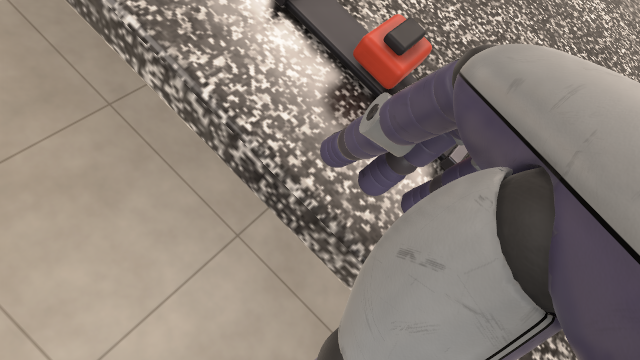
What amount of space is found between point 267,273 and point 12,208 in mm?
618

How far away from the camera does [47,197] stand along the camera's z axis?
116.2 centimetres

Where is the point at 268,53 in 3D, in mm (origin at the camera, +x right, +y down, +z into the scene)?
(-41, -101, 394)

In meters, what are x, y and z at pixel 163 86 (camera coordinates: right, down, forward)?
(-0.118, -0.070, 0.370)

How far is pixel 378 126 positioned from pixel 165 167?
123.1cm

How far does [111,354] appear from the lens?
1.069 m

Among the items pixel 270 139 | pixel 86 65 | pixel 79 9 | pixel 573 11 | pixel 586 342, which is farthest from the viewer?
pixel 86 65

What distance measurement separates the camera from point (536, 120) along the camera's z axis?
0.284 ft

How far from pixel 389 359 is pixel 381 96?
11.0 centimetres

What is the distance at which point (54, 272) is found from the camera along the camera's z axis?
1095mm

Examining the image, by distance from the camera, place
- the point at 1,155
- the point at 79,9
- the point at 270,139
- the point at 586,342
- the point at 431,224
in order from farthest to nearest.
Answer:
the point at 1,155
the point at 79,9
the point at 270,139
the point at 431,224
the point at 586,342

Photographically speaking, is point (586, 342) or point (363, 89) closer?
point (586, 342)

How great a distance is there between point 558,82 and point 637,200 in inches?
1.41

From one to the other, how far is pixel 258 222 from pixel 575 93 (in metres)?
1.304

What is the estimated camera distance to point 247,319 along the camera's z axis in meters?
1.228

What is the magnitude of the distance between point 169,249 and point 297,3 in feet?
3.076

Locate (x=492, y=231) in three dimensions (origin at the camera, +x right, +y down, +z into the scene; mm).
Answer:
(27, 8, 78)

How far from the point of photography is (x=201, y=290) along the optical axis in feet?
3.979

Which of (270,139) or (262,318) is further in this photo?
(262,318)

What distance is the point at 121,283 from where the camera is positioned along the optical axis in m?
1.143

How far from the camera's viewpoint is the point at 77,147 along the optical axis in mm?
1247

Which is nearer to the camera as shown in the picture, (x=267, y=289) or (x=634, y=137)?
(x=634, y=137)

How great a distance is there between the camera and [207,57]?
1.203 ft
